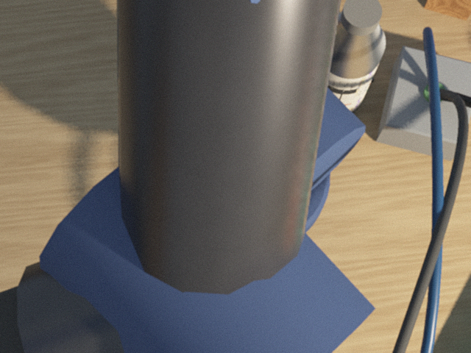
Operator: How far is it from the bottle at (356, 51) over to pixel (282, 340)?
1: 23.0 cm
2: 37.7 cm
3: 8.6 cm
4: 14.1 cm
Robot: 2
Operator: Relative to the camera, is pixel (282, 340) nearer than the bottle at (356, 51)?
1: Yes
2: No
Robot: 1
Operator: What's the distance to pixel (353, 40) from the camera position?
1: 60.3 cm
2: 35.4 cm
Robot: 1
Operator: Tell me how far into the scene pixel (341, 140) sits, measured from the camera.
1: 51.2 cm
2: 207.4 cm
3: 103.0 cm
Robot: 1
